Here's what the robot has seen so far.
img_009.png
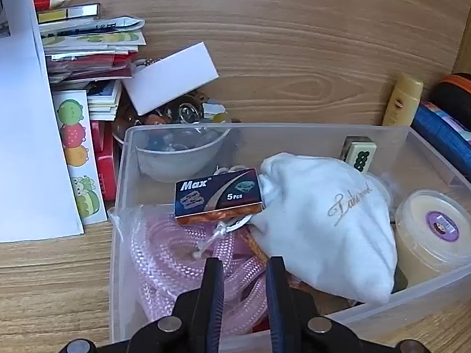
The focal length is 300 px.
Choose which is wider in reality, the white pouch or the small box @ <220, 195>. The white pouch
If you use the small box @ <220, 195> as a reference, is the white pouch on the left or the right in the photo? Right
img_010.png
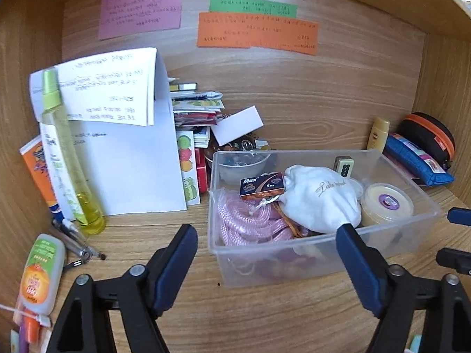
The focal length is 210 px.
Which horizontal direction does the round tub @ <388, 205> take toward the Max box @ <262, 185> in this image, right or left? Left
